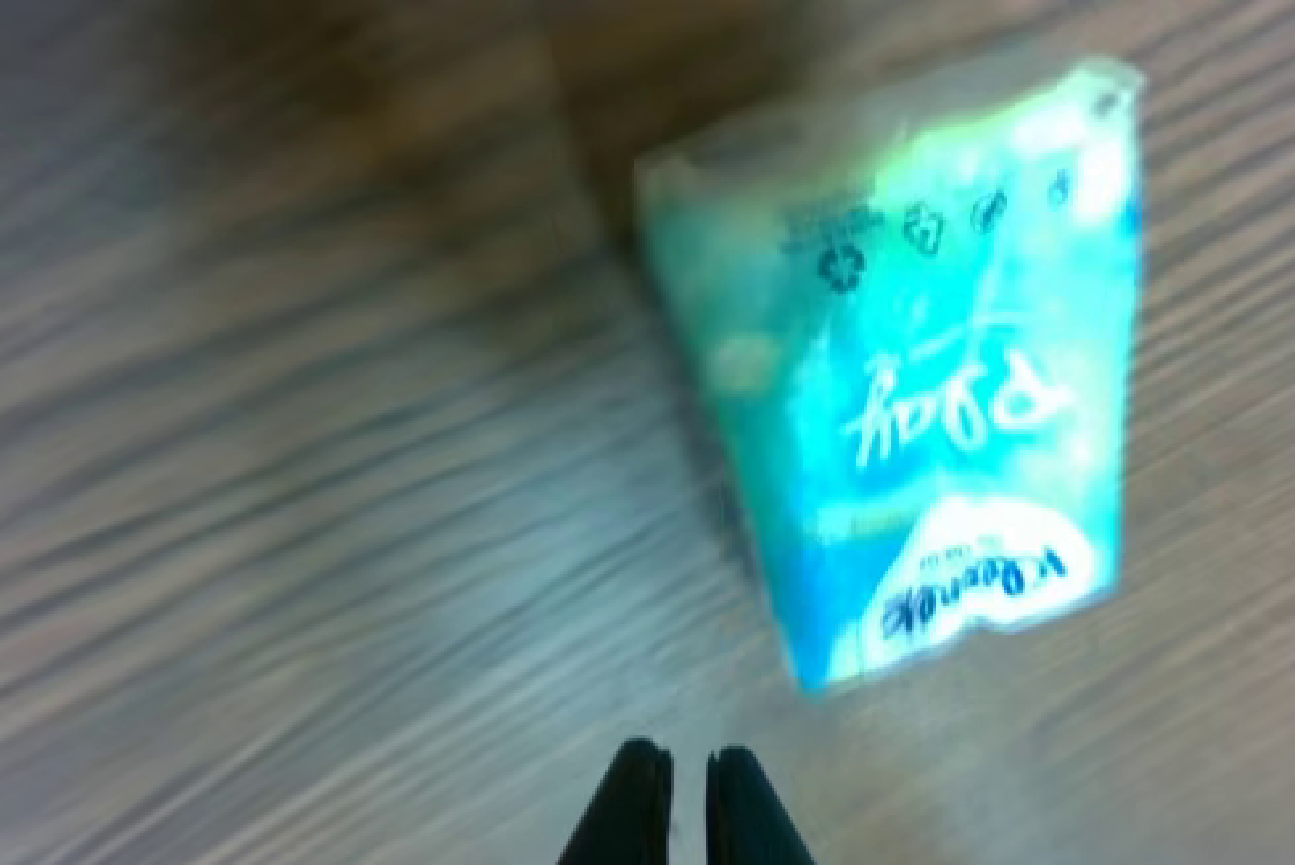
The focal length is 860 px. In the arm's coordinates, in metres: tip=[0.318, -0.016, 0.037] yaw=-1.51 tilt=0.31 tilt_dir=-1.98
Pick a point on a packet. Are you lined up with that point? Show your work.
Packet: at (891, 226)
Spot straight below the gripper: (629, 542)
Gap right in the picture ≈ 0.024 m
Gap up in the picture ≈ 0.056 m
Picture right, in the arm's axes = (cos(yaw), sin(yaw)) = (cos(-1.51), sin(-1.51)) = (0.061, -0.998)
Picture up, in the arm's axes = (-sin(yaw), cos(yaw)) = (0.998, 0.061)
Move = gap right × picture right + gap up × picture up = 0.024 × (0.061, -0.998) + 0.056 × (0.998, 0.061) = (0.057, -0.021) m
New position = tip + move = (0.318, -0.016) + (0.057, -0.021) = (0.375, -0.037) m
Distance to move = √(0.057² + (-0.021)²) = 0.061 m
Lined up (within 0.02 m)? 0.061 ≥ 0.02, so no
